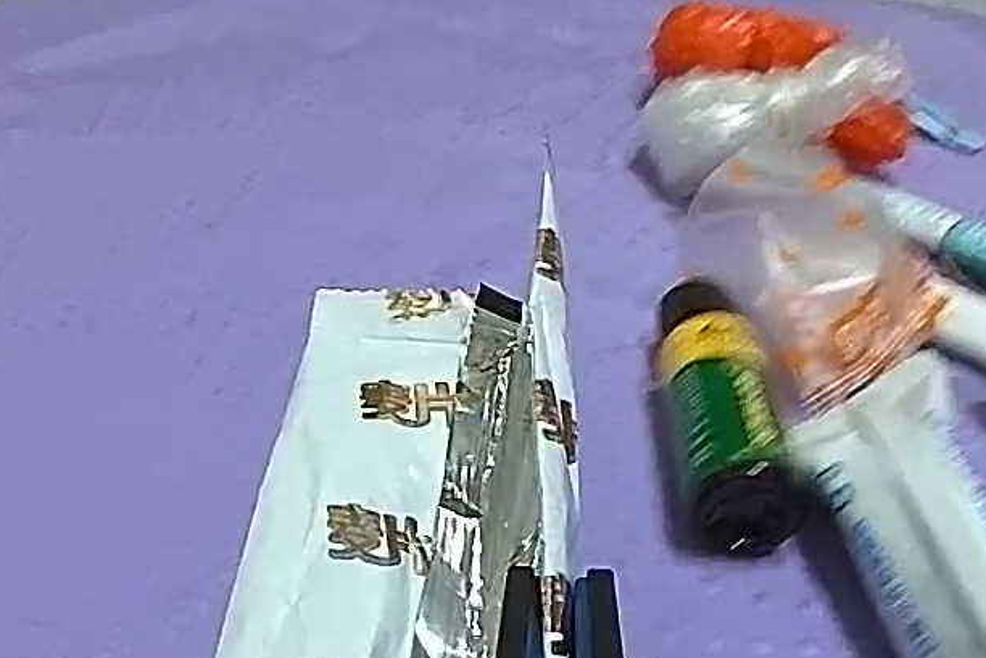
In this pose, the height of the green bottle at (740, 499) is 0.8 inches.
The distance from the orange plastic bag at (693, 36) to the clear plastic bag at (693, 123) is 2.6 inches.
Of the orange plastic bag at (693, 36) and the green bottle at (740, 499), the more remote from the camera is the orange plastic bag.
